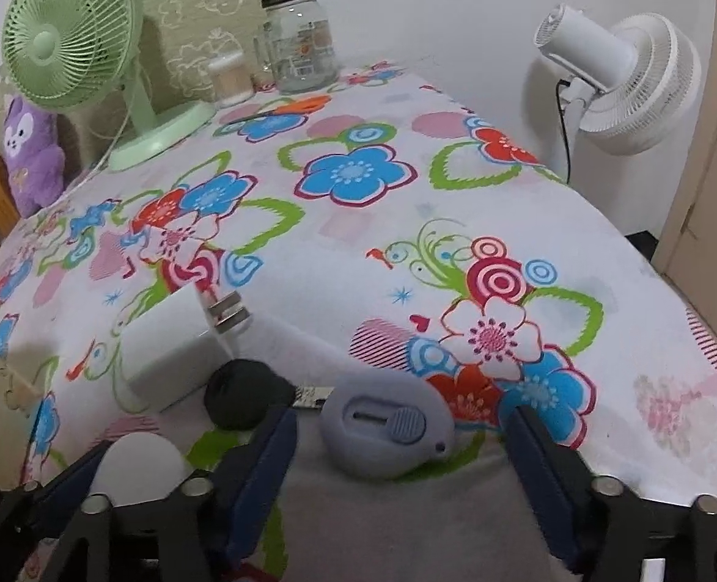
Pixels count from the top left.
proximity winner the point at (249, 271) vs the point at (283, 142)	The point at (249, 271)
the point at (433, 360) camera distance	5.2 inches
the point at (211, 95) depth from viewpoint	20.6 inches
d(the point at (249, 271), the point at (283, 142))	6.7 inches
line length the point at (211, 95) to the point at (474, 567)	25.8 inches
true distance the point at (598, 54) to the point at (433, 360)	22.5 inches
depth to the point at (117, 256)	9.7 inches
